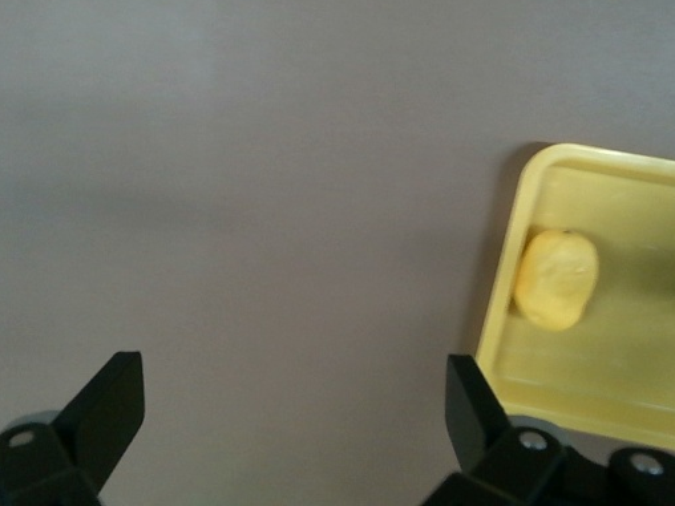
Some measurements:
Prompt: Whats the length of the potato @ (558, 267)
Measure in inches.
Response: Around 3.4 inches.

